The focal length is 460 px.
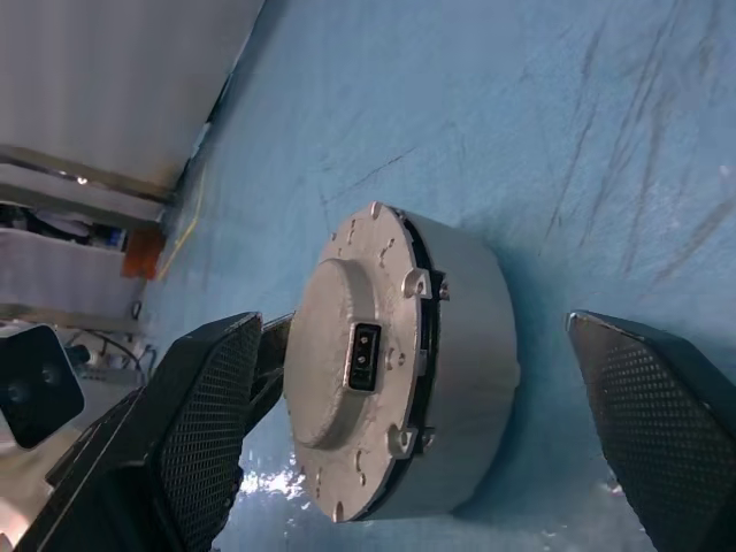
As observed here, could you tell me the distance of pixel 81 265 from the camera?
1.056m

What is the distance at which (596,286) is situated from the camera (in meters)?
0.117

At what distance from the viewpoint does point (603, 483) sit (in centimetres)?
10.4

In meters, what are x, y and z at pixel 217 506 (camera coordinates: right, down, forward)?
(-0.024, 0.039, 0.076)

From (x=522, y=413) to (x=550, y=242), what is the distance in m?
0.049

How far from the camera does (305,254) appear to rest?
0.291 m

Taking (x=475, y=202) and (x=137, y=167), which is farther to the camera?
(x=137, y=167)

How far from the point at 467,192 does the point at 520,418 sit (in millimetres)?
82

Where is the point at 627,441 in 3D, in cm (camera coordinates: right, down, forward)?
(4.7, 2.9, 7.9)

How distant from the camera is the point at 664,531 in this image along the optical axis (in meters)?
0.071

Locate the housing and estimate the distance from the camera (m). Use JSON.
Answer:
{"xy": [466, 334], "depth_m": 0.113}

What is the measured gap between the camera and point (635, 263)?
11.0cm

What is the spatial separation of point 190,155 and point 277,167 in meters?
0.598

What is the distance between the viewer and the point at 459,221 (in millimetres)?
169

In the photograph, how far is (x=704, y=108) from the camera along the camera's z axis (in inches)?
4.10

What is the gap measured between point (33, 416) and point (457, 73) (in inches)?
8.63

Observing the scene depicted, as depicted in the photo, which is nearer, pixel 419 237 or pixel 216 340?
pixel 216 340

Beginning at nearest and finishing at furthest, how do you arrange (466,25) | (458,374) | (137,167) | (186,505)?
1. (186,505)
2. (458,374)
3. (466,25)
4. (137,167)
